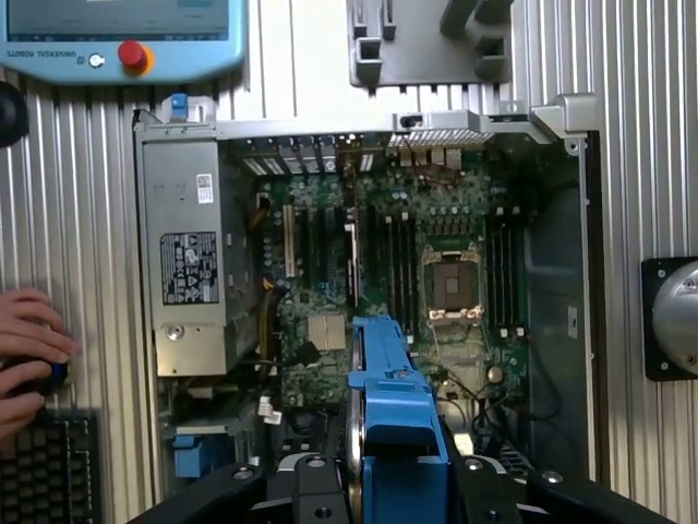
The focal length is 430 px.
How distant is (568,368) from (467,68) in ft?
1.24

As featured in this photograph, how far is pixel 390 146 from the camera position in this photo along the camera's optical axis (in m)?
0.49

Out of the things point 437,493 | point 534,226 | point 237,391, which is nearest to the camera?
point 437,493

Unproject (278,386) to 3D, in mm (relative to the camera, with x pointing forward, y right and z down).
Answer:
(501, -81, 140)

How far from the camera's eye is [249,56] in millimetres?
540

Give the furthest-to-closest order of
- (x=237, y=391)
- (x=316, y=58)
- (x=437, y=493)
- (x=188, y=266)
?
(x=316, y=58)
(x=237, y=391)
(x=188, y=266)
(x=437, y=493)

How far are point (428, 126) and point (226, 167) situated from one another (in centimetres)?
19.0

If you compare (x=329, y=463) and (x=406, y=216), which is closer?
(x=329, y=463)

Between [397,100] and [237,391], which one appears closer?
[237,391]

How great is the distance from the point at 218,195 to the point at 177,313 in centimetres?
11.2

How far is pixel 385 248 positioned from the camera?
0.53 m

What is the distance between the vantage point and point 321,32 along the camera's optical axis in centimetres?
54.3

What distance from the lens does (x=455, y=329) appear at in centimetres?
53.5

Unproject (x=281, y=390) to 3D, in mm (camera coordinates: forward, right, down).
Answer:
(533, -82, 153)

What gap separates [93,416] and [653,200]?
0.78 meters

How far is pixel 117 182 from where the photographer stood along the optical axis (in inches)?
21.64

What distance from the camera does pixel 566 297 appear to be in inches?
17.10

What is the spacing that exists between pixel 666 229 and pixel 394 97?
396mm

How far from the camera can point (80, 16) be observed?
0.51m

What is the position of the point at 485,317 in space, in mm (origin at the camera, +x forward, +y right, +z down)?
(532, 171, 62)

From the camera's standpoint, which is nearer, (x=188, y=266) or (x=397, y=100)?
(x=188, y=266)

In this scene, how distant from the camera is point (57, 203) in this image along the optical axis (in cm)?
55.0

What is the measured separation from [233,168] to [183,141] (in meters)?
0.06
